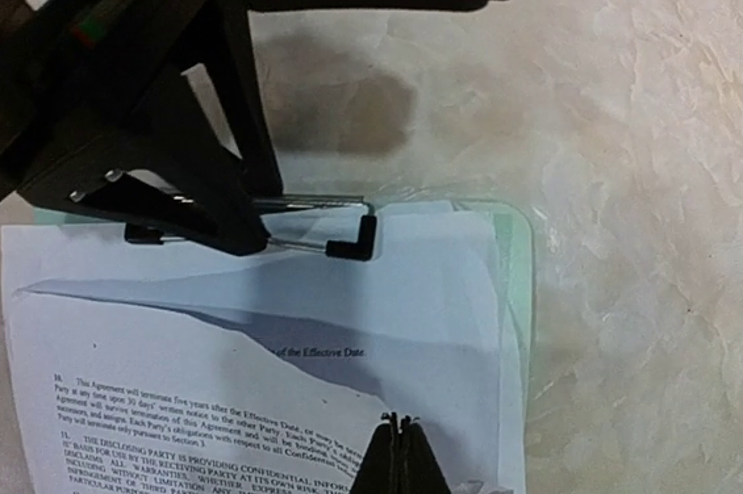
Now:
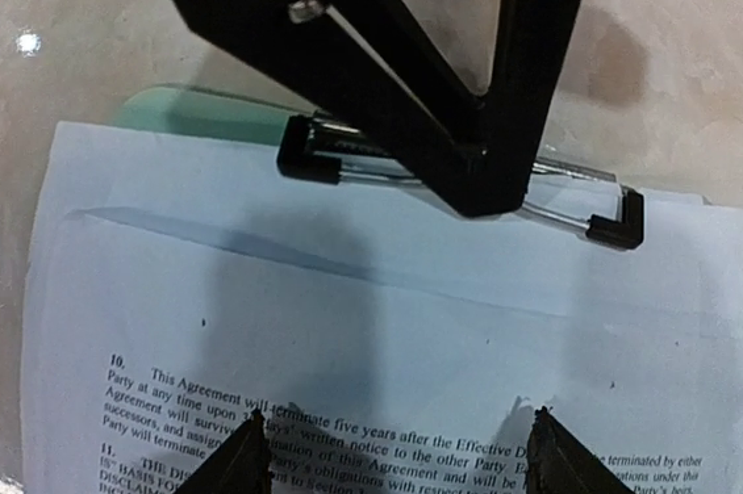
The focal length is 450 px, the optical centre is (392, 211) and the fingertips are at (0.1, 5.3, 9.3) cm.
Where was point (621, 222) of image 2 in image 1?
[356, 241]
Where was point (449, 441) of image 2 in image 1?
[239, 411]
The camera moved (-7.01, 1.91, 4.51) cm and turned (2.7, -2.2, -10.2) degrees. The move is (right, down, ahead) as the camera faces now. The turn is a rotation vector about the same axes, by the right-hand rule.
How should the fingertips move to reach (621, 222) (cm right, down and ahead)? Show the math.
Same point in image 1: (356, 241)
Lens distortion: too large to triangulate
Depth ≈ 10.8 cm
Right of the camera ≈ 6.0 cm
Down from the camera ≈ 0.3 cm
Offset = (right, down, depth) - fingertips = (6.0, 0.3, 10.8) - (0.1, 5.3, 9.3) = (5.9, -5.0, 1.5) cm
Would the fingertips close on that exact spot? no
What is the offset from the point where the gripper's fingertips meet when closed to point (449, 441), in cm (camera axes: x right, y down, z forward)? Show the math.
Same point in image 1: (239, 411)
Lens distortion: too large to triangulate
Depth ≈ 9.8 cm
Right of the camera ≈ 1.4 cm
Down from the camera ≈ 5.5 cm
Offset = (right, down, depth) - fingertips = (1.4, 5.5, 9.8) - (0.1, 5.3, 9.3) = (1.3, 0.2, 0.5) cm
Would the fingertips close on that exact spot? yes
